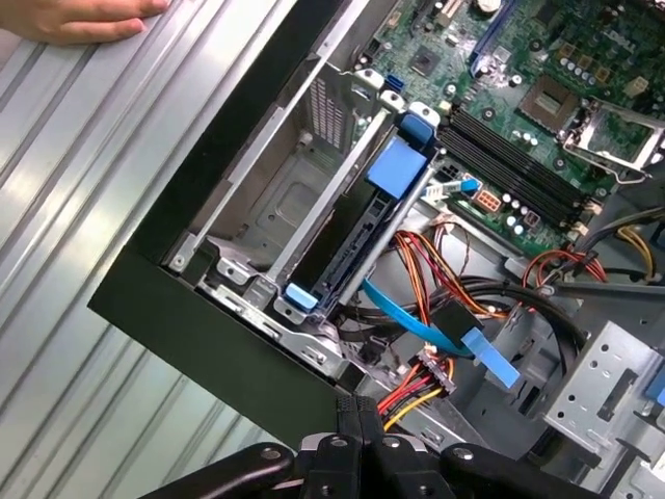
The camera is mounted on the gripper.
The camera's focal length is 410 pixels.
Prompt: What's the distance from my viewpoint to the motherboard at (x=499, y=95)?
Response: 36.5 cm

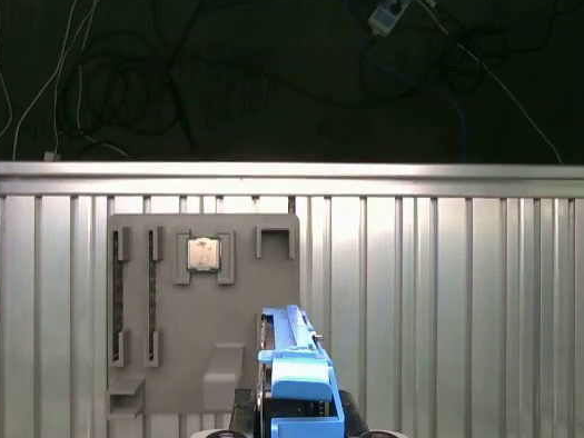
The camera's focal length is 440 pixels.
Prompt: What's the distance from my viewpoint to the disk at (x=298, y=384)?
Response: 12.9 cm

